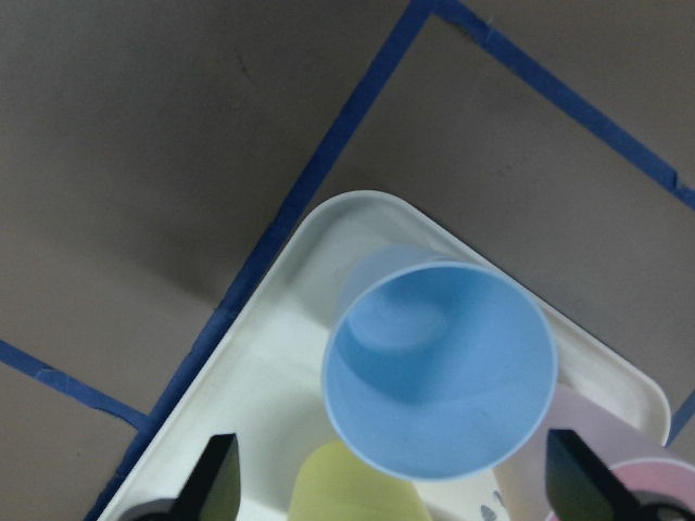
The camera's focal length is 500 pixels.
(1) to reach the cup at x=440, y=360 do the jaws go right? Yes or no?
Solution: Yes.
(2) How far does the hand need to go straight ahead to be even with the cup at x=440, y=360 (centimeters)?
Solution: 7 cm.
